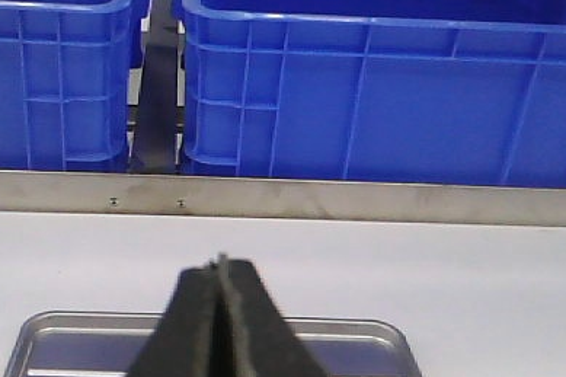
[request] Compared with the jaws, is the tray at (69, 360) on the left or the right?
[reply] left
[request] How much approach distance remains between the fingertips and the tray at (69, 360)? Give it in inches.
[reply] 9.8
